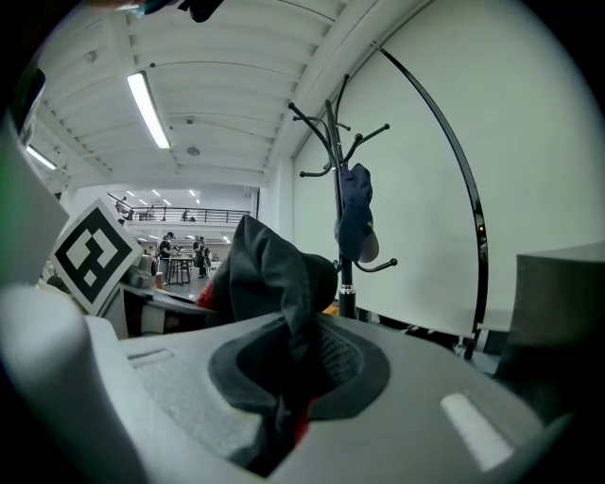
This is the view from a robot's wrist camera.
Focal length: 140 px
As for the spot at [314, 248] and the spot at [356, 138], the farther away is the spot at [314, 248].
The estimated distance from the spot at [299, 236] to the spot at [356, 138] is 58 in.
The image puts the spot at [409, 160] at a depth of 21 in.
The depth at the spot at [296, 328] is 4 in.
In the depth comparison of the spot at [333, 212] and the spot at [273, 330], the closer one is the spot at [273, 330].
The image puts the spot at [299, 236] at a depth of 69 in.
